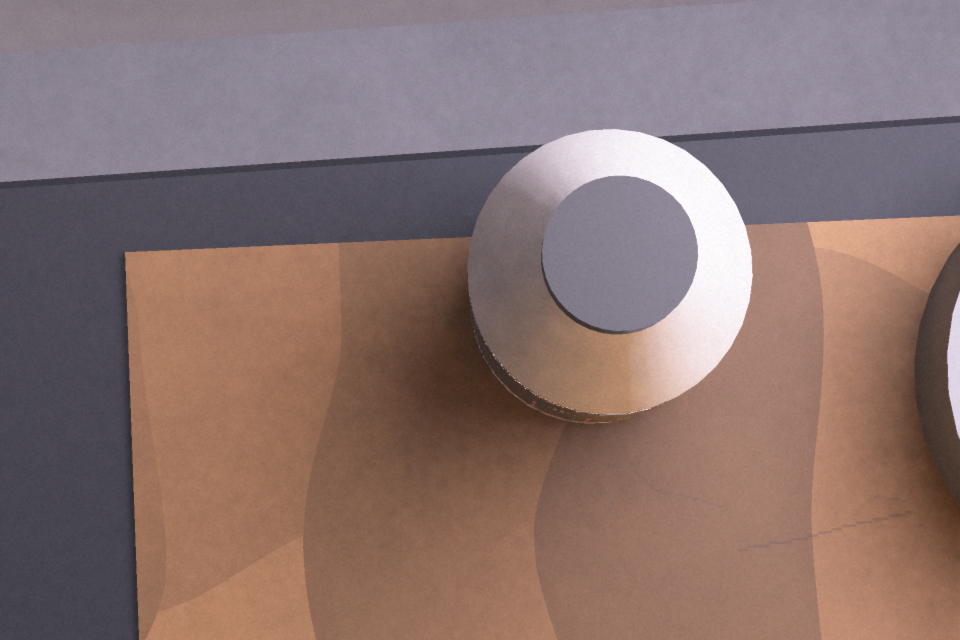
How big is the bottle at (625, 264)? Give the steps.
Real span ~ 6.0 cm
Endpoints: (474, 329), (739, 216)
Span in pixels = sqrt((739 - 474)**2 + (329 - 216)**2) = 288 px
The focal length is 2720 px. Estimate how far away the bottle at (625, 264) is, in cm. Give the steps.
Depth = focal length * real span / span in pixels = 2720 * 6.0 / 288 = 56.7 cm
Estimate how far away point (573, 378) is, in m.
0.56
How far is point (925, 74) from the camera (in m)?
1.58
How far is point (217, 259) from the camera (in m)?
0.67
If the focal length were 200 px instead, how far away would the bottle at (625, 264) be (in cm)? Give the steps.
Depth = focal length * real span / span in pixels = 200 * 6.0 / 288 = 4.2 cm
